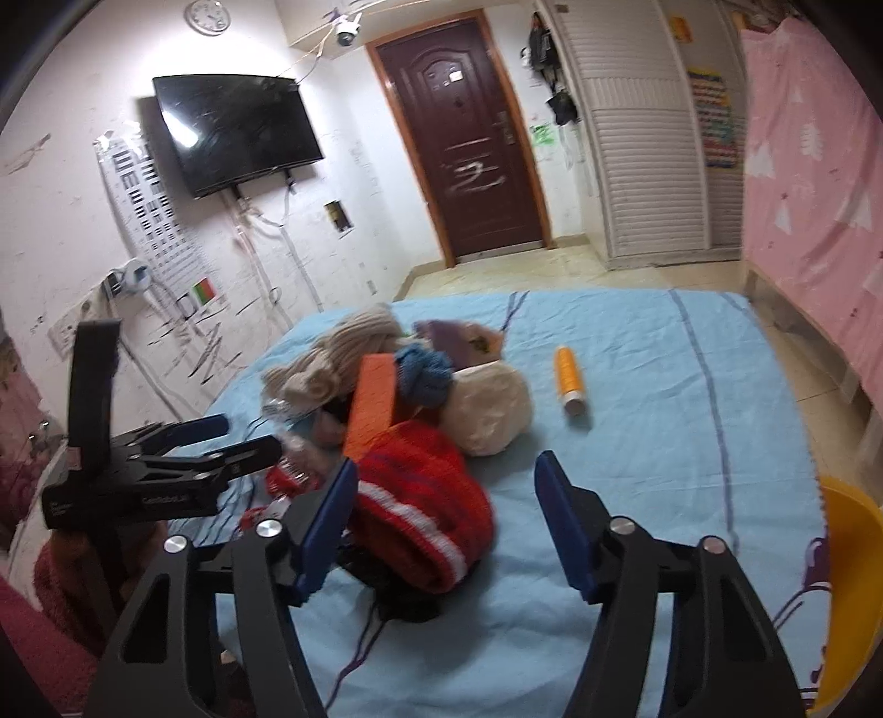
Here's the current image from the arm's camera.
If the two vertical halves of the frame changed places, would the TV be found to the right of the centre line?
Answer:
yes
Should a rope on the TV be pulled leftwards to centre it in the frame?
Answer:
no
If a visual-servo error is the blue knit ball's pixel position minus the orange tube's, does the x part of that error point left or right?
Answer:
left
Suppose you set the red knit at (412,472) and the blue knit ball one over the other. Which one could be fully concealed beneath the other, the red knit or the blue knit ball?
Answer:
the blue knit ball
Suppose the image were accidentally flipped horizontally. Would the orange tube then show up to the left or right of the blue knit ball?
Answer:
left
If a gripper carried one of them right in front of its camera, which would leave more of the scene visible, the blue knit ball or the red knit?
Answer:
the blue knit ball
